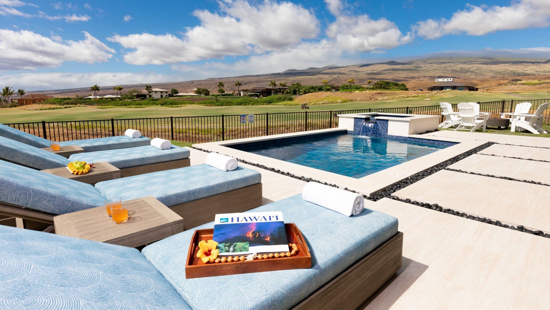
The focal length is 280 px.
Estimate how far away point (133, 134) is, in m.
6.305
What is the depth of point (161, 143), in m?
5.012
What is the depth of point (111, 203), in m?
2.047
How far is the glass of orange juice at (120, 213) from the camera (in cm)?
202.9
